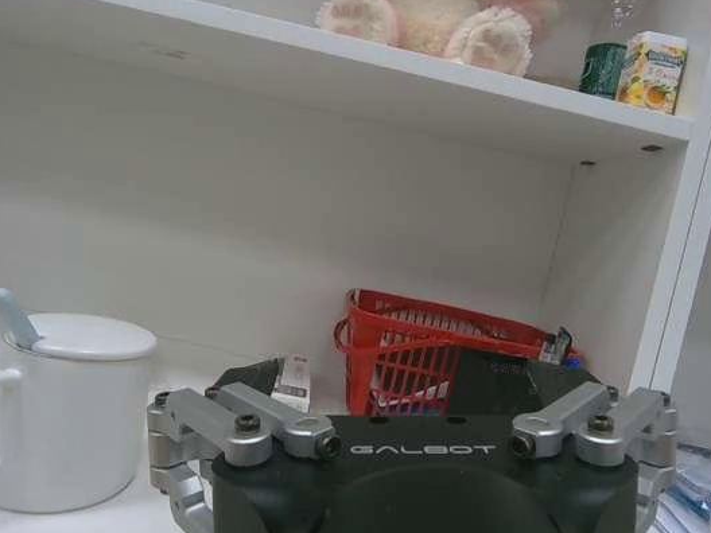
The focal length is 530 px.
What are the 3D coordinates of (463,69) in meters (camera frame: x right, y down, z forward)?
(0.089, -0.163, 0.425)

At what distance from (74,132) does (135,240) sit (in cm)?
15.3

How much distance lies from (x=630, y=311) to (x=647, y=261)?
4.8cm

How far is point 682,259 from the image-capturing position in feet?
1.452

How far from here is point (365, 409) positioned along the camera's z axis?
1.719ft

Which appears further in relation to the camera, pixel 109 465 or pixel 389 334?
pixel 389 334

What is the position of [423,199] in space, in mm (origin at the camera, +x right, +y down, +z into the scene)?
(87, -86, 671)

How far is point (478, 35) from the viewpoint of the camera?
1.440 ft

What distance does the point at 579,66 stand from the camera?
25.81 inches

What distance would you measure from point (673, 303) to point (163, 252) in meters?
0.570

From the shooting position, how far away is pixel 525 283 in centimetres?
68.1

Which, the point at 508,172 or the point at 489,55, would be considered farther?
the point at 508,172

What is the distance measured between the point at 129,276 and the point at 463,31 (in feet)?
1.621

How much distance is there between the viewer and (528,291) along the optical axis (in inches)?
26.86

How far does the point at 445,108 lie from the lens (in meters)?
0.512

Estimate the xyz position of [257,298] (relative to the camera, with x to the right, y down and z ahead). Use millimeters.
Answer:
(-124, 40, 680)

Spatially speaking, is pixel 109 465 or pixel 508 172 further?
pixel 508 172

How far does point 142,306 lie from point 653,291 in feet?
1.902

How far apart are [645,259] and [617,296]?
0.052 meters

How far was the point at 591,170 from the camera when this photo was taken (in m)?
0.615

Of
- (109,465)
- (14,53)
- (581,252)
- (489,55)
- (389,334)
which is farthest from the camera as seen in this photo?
(14,53)

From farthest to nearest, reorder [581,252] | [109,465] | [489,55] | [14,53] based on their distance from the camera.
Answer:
[14,53]
[581,252]
[489,55]
[109,465]

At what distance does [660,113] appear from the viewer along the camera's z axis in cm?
42.9
